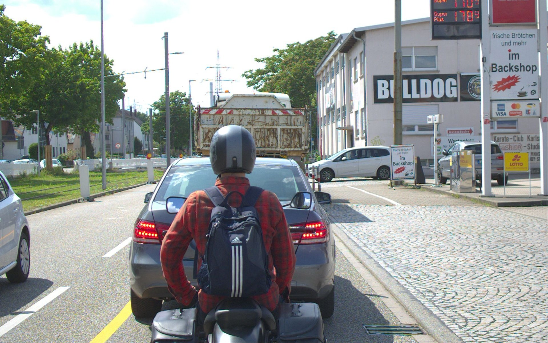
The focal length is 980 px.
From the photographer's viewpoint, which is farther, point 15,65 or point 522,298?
point 15,65

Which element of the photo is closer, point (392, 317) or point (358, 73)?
point (392, 317)

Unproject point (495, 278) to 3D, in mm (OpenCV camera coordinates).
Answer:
(2548, 1250, 11154)

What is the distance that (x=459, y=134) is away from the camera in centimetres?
4961

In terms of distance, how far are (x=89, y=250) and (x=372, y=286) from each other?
5.60 meters

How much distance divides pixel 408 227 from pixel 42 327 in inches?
430

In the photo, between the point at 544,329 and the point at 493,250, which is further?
the point at 493,250

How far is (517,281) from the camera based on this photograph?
426 inches

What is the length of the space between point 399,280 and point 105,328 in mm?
4183

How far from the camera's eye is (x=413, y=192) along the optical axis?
103 ft

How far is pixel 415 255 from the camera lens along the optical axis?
549 inches

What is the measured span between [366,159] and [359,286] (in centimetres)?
3526

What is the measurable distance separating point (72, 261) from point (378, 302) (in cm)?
521

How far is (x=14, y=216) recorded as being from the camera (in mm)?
10849

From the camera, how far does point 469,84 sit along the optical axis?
163 feet

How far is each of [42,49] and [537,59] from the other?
127 ft

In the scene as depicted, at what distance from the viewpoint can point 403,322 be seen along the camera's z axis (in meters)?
8.87

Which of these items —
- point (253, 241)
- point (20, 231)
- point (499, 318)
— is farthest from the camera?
point (20, 231)

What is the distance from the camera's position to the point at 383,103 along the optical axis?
4955cm

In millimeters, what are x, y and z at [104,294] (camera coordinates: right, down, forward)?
(-1801, 1354, 10525)

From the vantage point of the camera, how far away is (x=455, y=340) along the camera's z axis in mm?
7985

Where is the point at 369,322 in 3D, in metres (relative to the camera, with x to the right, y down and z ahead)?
(0.89, 1.40, 8.92)

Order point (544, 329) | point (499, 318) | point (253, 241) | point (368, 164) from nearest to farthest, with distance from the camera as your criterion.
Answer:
1. point (253, 241)
2. point (544, 329)
3. point (499, 318)
4. point (368, 164)
